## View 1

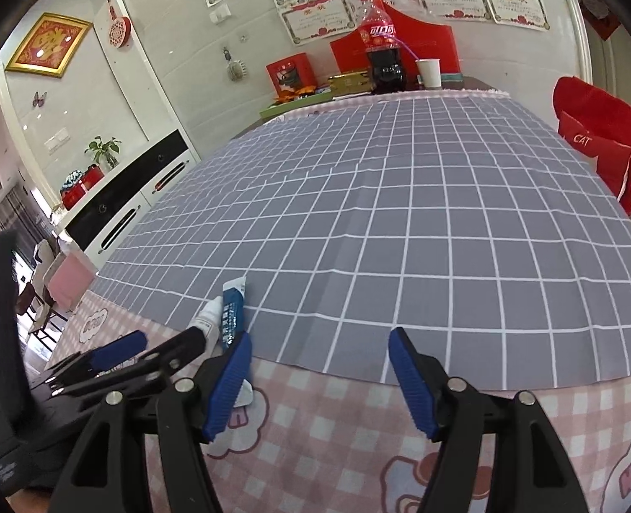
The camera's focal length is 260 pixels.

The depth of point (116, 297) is 29.5 cm.
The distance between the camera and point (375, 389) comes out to 12.2 cm.
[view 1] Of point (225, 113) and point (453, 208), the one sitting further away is point (225, 113).
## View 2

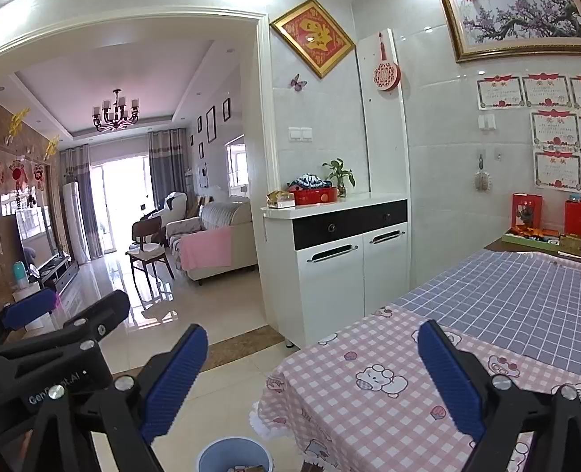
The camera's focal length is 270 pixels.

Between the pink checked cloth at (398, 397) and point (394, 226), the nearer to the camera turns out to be the pink checked cloth at (398, 397).
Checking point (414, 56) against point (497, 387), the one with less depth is point (497, 387).
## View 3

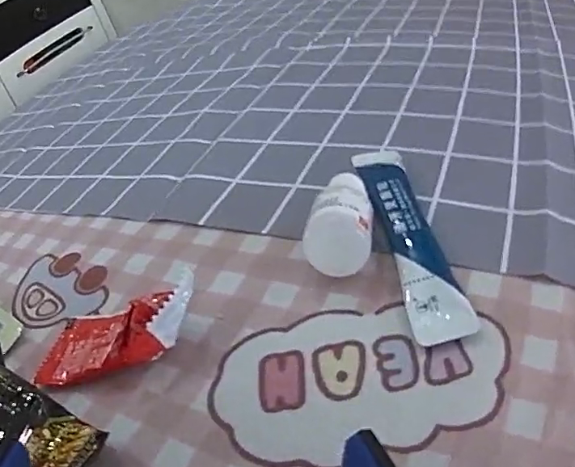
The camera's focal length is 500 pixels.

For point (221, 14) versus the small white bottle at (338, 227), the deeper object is point (221, 14).
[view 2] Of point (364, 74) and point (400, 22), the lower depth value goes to point (400, 22).
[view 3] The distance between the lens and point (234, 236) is 22.1 cm.
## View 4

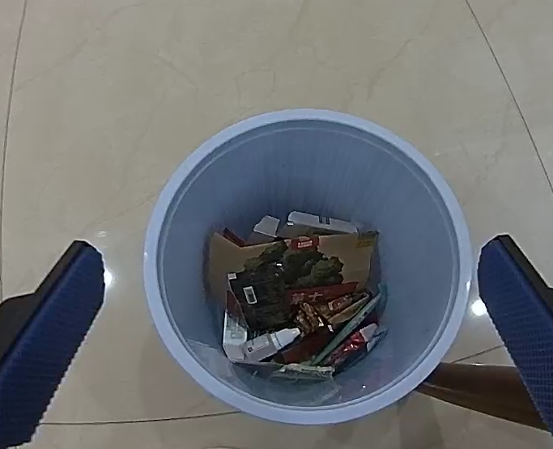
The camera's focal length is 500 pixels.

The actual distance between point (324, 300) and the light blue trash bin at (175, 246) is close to 19.9 cm.
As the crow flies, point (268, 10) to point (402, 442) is 66.4 cm.
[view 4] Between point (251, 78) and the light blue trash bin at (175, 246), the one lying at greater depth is point (251, 78).
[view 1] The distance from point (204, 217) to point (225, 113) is 111.1 cm.
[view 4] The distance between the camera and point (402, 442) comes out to 55.8 cm.
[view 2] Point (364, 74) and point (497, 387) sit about 211.9 cm from each other.
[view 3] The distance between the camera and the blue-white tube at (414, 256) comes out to 17.5 cm.
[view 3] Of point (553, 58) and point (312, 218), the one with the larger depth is point (553, 58).
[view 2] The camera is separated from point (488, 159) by 115.6 cm.
